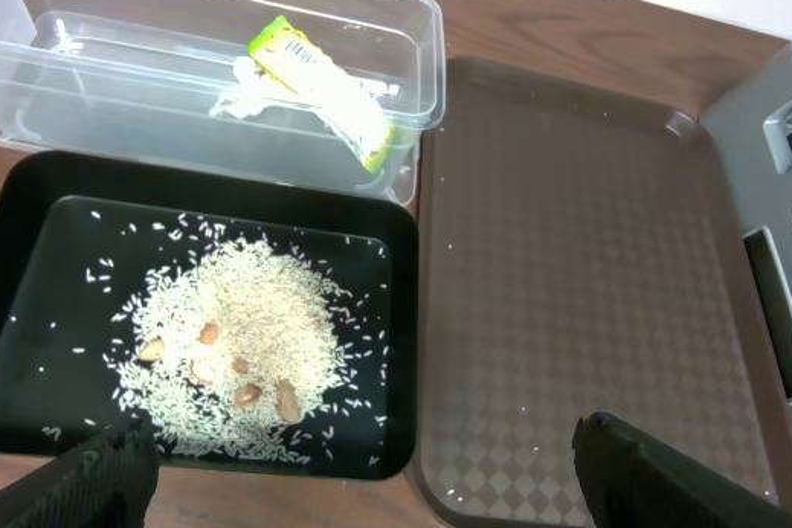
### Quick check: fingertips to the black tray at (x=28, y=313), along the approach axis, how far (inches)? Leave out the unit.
7.8

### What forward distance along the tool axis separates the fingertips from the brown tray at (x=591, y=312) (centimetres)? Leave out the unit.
26.9

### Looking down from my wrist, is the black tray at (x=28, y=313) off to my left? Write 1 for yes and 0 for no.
1

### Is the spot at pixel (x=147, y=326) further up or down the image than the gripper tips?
up

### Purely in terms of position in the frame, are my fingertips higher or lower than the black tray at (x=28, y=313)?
lower

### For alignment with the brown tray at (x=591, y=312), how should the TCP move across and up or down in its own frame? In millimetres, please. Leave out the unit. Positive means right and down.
(183, 135)

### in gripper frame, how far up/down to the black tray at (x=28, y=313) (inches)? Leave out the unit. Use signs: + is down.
3.7

